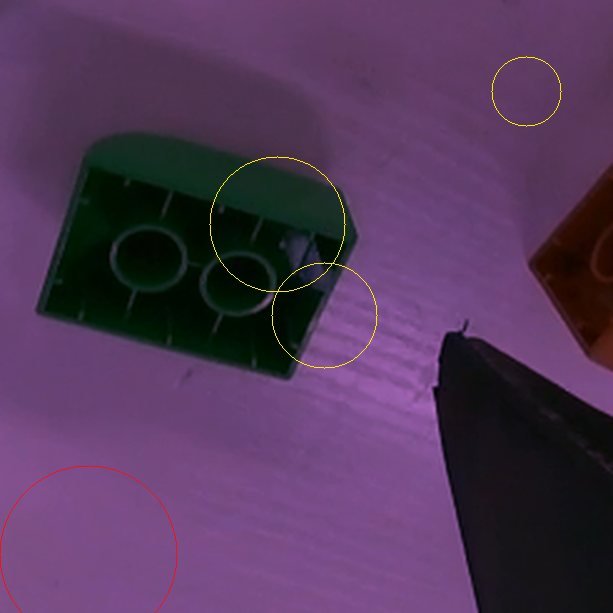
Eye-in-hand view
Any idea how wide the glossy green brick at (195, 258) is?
47 millimeters
